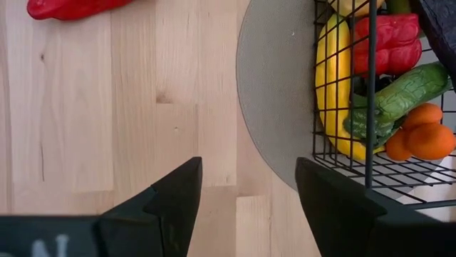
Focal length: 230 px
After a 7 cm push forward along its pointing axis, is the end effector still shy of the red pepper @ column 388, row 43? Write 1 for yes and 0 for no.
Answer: 1
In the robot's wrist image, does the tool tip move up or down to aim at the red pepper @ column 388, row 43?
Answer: up
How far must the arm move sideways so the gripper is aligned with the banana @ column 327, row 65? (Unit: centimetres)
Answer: 11 cm right
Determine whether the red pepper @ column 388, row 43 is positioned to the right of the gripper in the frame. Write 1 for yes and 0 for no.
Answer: 1
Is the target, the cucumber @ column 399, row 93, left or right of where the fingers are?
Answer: right
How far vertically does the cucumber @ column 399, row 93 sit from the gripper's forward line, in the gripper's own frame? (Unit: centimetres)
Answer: 1 cm up
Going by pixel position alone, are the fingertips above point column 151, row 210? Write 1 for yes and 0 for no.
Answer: 1
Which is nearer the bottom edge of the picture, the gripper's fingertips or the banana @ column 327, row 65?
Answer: the gripper's fingertips
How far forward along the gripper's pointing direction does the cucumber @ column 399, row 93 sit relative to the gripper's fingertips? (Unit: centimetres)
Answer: 12 cm
